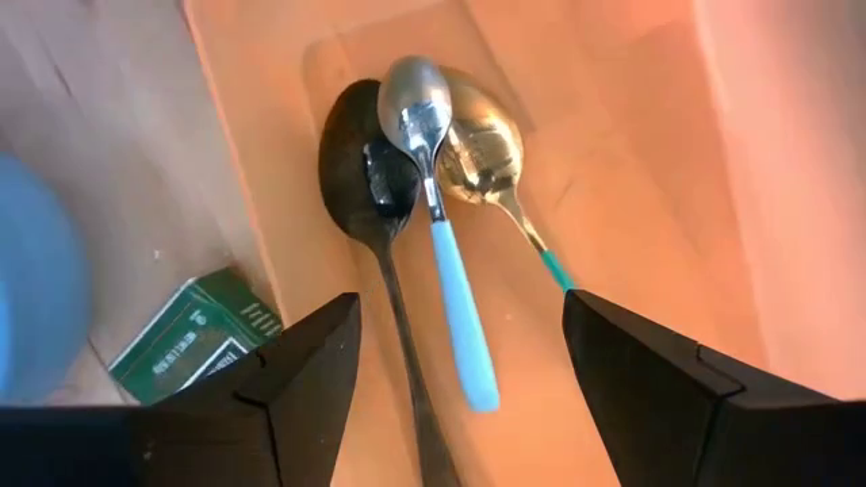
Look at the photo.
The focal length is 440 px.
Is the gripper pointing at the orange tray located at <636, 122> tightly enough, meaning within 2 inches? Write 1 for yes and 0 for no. 0
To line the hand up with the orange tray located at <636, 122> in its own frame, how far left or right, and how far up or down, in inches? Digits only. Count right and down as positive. [3.0, -1.5]
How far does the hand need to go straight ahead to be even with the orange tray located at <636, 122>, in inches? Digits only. 3.8
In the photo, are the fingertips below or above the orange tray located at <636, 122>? below
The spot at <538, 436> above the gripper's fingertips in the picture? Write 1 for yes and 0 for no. 0
